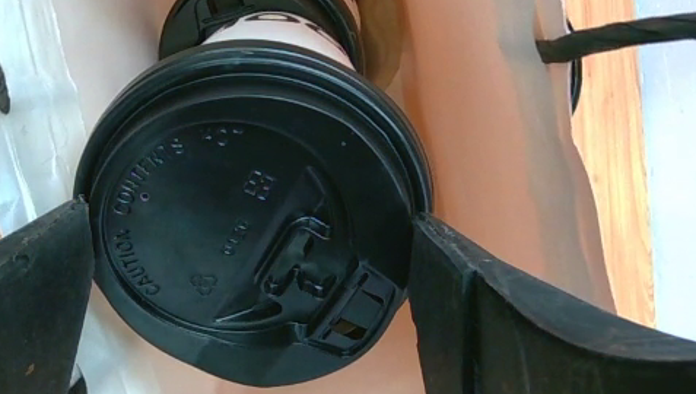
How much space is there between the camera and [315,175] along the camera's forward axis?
0.136 meters

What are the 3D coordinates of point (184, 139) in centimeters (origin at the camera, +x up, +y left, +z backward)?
(1.2, 3.5, -13.1)

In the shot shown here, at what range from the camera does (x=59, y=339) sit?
120mm

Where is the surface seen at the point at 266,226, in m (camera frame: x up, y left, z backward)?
(-0.006, 0.018, -0.139)

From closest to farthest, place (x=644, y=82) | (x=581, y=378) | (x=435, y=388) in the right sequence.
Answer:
1. (x=581, y=378)
2. (x=435, y=388)
3. (x=644, y=82)

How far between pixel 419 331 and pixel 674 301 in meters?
0.680

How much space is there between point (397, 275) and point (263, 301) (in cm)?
3.1

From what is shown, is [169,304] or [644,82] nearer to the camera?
[169,304]

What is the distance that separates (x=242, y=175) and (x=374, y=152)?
0.029m

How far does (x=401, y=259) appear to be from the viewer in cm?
14.4

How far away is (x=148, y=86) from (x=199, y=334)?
0.192 feet

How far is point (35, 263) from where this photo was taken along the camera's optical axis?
10.7cm

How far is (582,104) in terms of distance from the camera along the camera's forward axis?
0.634 meters

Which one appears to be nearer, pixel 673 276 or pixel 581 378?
pixel 581 378

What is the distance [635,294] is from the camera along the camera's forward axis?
70.8 centimetres

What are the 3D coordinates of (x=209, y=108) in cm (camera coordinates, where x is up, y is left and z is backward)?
(1.9, 2.9, -12.8)

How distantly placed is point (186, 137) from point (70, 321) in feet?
0.148

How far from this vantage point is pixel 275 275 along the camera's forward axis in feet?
0.468

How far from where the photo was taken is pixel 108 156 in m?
0.131

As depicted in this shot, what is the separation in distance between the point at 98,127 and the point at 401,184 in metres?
0.067

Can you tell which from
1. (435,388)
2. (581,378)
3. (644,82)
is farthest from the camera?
(644,82)

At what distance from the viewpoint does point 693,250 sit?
2.293 ft

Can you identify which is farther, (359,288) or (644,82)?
(644,82)
